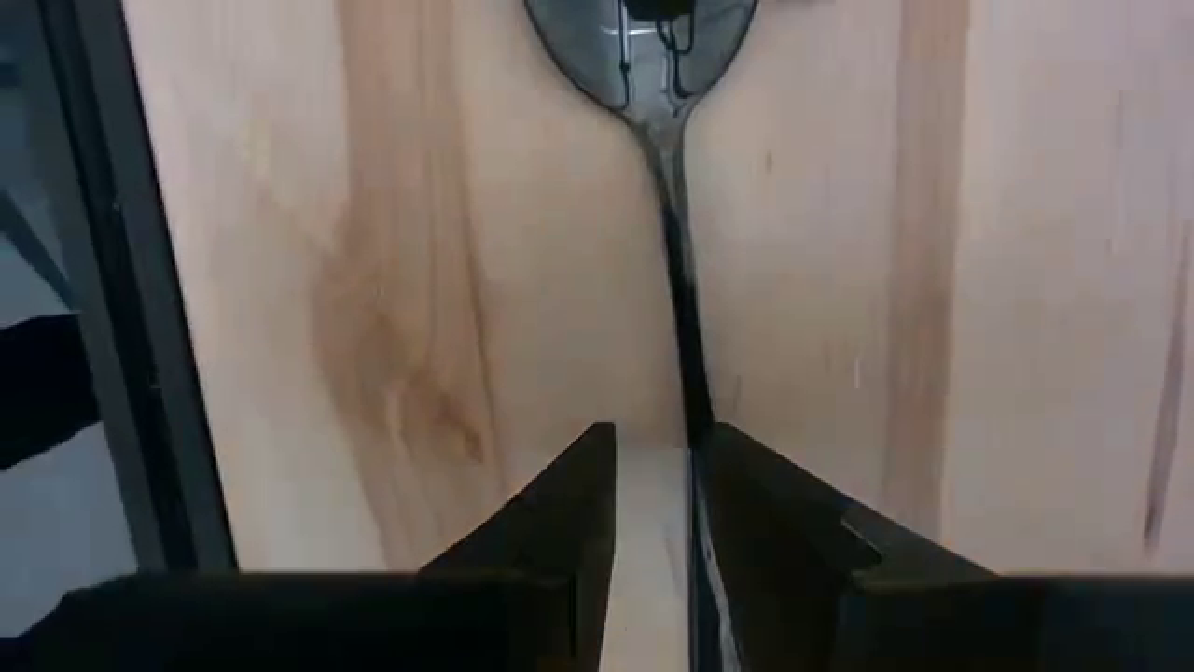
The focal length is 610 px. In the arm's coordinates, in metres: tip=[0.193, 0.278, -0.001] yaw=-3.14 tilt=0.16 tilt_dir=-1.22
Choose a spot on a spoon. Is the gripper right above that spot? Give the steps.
Spoon: pixel (652, 112)
Going straight down, the gripper lands at: (654, 432)
Error right in the image ≈ -0.002 m
Error up in the image ≈ 0.057 m
Image right, in the arm's axes = (cos(yaw), sin(yaw)) = (cos(-3.14), sin(-3.14)) = (-1.000, -0.002)
Image up, in the arm's axes = (-sin(yaw), cos(yaw)) = (0.002, -1.000)
Move = error right · image right + error up · image up = -0.002 · (-1.000, -0.002) + 0.057 · (0.002, -1.000) = (0.002, -0.057) m
New position = tip + move = (0.193, 0.278) + (0.002, -0.057) = (0.195, 0.221) m
Length of the move = √(0.002² + (-0.057)²) = 0.057 m
Lined up (within 0.02 m)? 0.057 ≥ 0.02, so no
